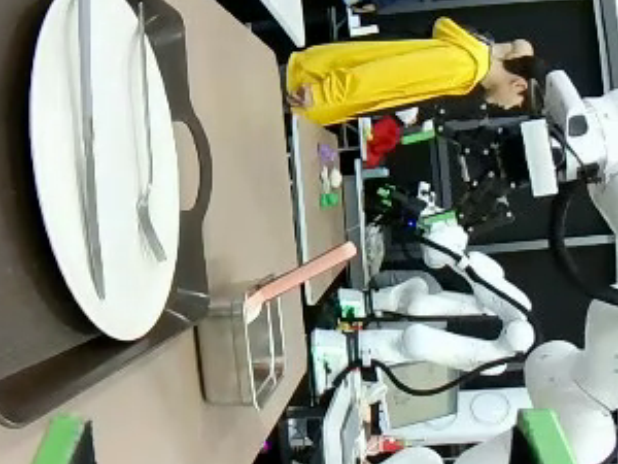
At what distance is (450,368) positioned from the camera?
8.108ft

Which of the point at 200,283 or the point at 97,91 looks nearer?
the point at 97,91

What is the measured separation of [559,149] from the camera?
771 millimetres

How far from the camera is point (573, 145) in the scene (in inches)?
29.42

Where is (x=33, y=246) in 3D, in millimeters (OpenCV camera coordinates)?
(-164, 9, 426)

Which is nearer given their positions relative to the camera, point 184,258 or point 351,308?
point 184,258

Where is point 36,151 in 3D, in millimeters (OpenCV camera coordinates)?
(-154, -45, 403)

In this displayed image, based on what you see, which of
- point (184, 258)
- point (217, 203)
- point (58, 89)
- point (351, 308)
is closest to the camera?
point (58, 89)

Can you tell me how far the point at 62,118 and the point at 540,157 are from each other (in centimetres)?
47.2

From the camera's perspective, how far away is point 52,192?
0.426 meters

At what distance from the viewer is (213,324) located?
0.725 meters

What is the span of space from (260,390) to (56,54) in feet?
1.590

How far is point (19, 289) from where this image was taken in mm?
404

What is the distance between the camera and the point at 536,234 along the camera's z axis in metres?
4.677

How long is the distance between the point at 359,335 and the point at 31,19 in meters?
2.091

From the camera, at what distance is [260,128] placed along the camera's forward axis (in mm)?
1139

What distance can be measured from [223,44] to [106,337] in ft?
1.745

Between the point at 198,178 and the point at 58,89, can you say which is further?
the point at 198,178

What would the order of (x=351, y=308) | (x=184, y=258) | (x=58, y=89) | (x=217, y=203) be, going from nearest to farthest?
1. (x=58, y=89)
2. (x=184, y=258)
3. (x=217, y=203)
4. (x=351, y=308)

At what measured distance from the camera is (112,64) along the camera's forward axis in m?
0.529

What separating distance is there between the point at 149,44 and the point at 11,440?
1.206 ft

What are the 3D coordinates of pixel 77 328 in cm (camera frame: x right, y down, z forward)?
(-15.2, 6.4, 47.2)

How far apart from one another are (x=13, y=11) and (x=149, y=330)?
25.2 cm
